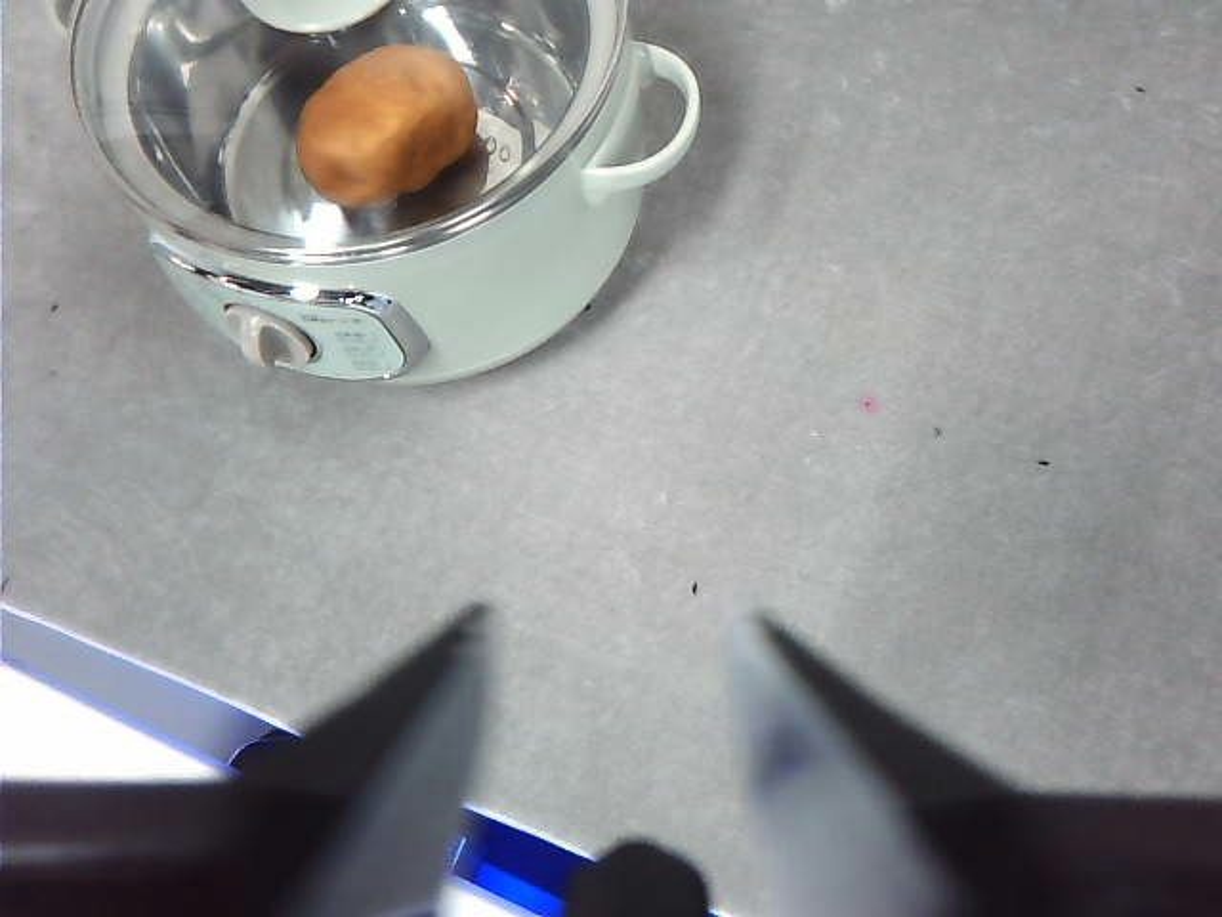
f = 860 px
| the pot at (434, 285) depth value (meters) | 0.362 |
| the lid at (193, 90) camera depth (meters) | 0.434 |
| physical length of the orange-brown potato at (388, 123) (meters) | 0.089 |
